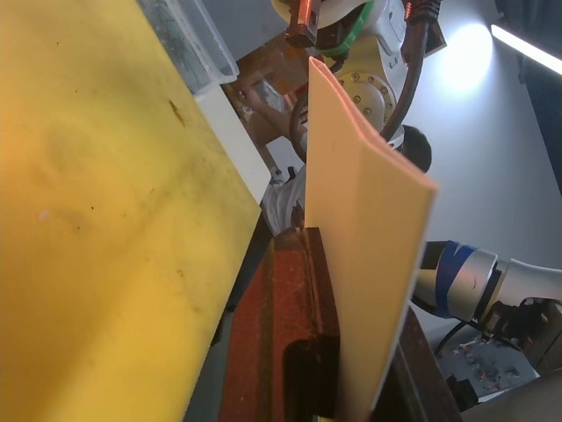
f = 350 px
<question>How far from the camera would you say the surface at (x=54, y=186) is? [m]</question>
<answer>0.175 m</answer>
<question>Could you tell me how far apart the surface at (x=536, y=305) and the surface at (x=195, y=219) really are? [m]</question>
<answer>0.277 m</answer>
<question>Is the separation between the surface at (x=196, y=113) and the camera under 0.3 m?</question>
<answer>no</answer>
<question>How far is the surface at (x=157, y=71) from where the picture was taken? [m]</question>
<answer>0.359 m</answer>
